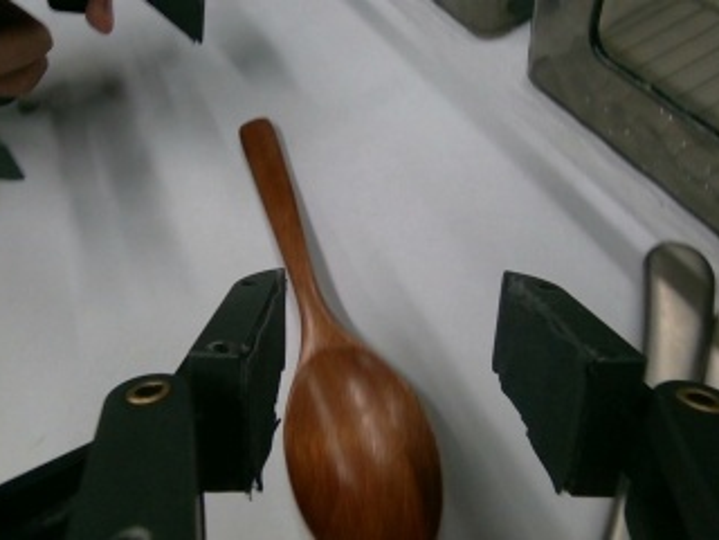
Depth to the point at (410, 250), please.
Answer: 176 mm
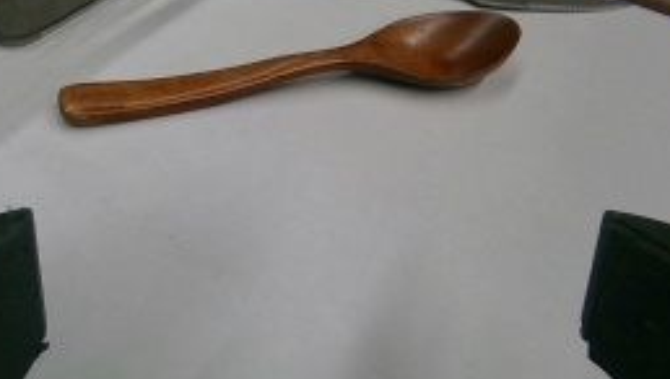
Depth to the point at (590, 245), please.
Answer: 199 mm
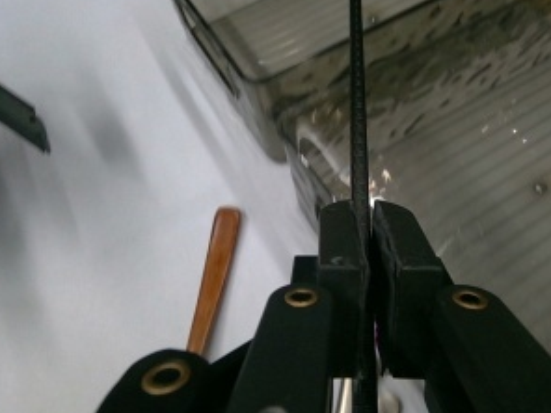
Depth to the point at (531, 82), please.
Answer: 261 mm
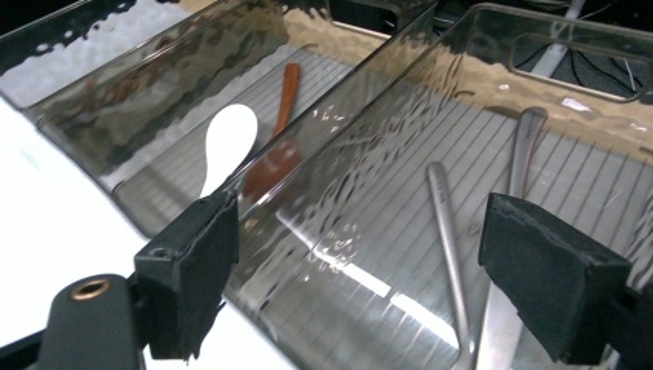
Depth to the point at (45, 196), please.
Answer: 288 mm
